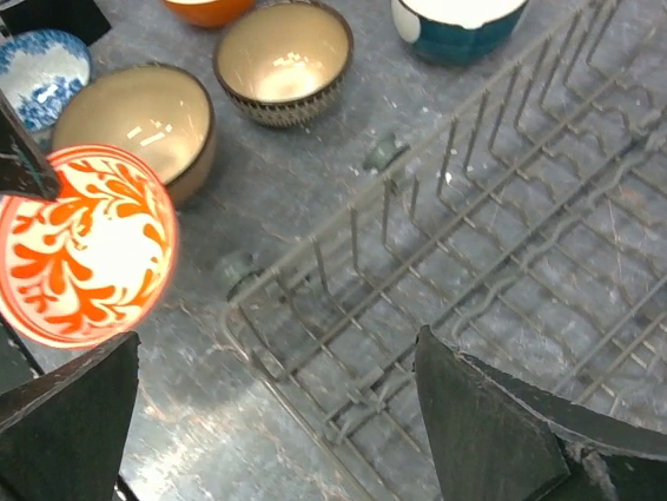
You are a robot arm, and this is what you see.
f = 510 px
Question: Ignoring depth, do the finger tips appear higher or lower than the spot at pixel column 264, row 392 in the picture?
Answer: Higher

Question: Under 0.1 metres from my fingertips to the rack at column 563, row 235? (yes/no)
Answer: No

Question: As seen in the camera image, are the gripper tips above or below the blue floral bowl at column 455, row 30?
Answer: Below

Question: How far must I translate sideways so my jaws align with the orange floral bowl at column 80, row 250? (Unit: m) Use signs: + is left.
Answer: 0.126

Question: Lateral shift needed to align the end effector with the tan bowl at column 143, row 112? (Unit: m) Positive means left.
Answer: 0.115

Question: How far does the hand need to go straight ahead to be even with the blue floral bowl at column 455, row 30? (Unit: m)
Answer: 0.310

